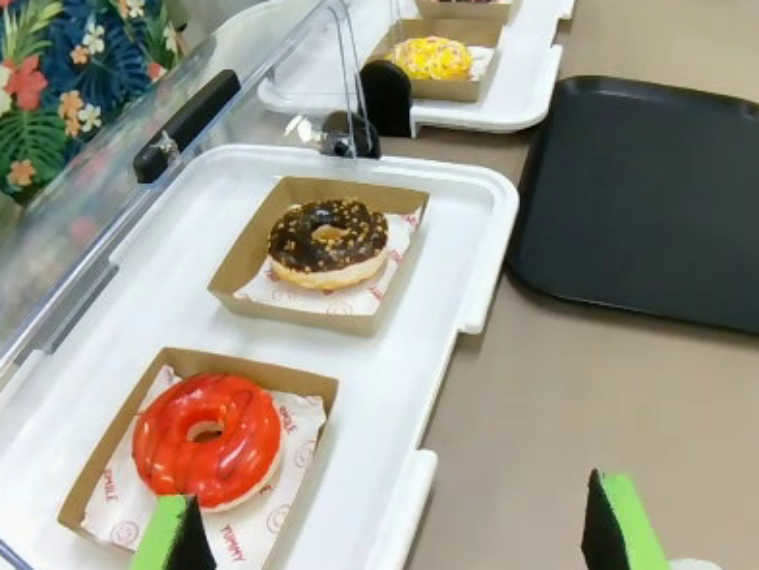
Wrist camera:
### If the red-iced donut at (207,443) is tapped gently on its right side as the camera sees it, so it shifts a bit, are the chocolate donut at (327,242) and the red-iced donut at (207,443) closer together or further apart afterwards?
further apart

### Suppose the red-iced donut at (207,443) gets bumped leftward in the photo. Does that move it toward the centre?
no

